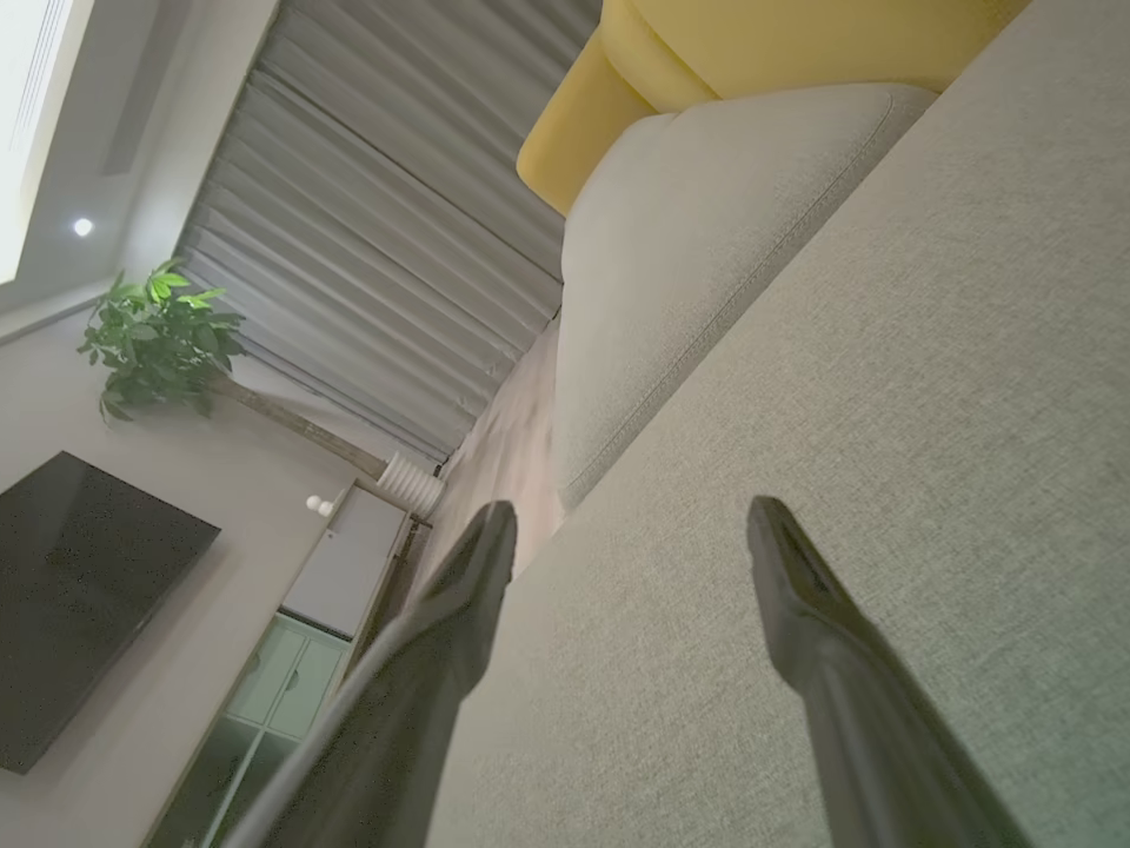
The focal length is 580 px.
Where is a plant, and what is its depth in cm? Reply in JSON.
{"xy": [158, 342], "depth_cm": 286.0}
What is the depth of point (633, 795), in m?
0.223
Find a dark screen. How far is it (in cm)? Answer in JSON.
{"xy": [22, 613], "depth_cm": 195.6}
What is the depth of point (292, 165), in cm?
326.4
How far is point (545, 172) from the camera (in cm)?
259.0
